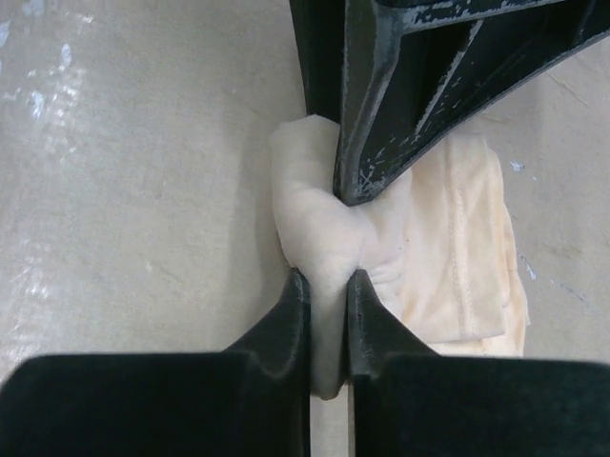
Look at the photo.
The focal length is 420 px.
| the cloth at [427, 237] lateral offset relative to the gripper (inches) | right 1.5 |
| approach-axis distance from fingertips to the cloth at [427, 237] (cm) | 2.3 |
